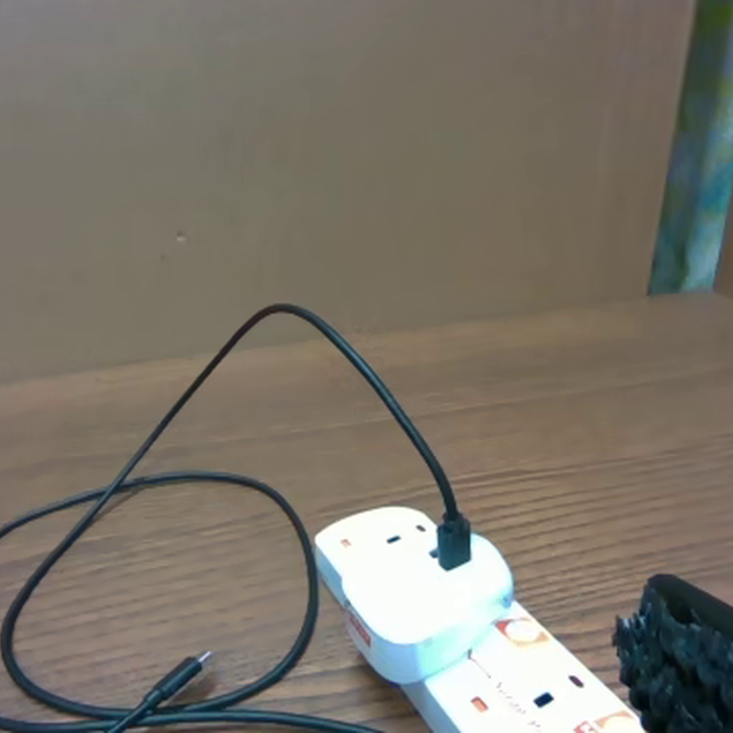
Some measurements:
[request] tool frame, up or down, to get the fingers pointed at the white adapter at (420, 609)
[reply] Move the gripper down.
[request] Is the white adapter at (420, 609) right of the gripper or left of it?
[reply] It's right for the white adapter at (420, 609).
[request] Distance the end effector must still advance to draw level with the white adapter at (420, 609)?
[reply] Still 13 cm.
